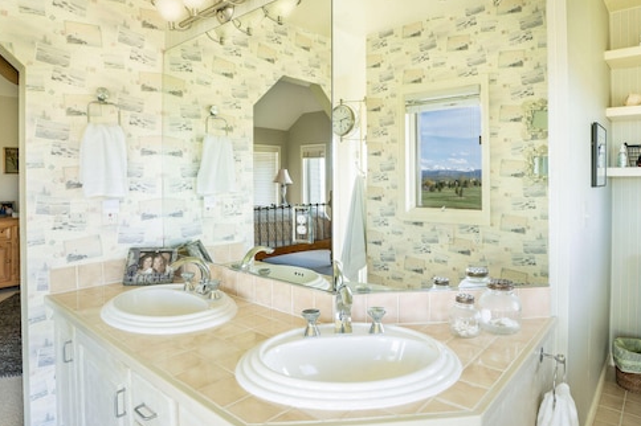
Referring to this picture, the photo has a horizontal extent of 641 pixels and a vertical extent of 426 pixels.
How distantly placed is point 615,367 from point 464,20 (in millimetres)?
2644

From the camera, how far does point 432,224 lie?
164 centimetres

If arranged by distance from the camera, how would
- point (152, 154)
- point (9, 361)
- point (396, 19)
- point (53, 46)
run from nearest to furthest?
point (396, 19) < point (53, 46) < point (152, 154) < point (9, 361)

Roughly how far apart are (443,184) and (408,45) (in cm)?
57

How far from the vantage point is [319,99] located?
1.62 m

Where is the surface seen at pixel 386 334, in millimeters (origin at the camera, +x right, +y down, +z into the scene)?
(217, 393, 1346)

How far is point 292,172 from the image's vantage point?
5.76ft

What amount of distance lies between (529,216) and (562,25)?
769 millimetres

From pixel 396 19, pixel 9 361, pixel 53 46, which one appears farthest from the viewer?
pixel 9 361

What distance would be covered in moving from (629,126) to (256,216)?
2660mm

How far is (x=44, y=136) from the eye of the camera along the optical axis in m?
1.98

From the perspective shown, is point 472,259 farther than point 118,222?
No

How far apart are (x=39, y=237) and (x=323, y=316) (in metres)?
1.41

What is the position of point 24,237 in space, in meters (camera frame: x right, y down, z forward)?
(-1.36, 0.11, 1.98)

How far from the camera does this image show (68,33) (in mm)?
2017

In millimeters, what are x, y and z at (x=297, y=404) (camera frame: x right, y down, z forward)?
(-53, 453, 998)

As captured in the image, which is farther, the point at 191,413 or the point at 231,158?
the point at 231,158

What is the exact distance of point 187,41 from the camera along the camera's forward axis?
2225 mm

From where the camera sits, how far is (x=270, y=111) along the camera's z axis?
72.5 inches

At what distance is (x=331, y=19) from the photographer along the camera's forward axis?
5.14 feet

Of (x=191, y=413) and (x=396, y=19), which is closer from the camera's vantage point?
(x=191, y=413)

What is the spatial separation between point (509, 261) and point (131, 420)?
58.0 inches

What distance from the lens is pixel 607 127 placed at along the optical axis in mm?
2606
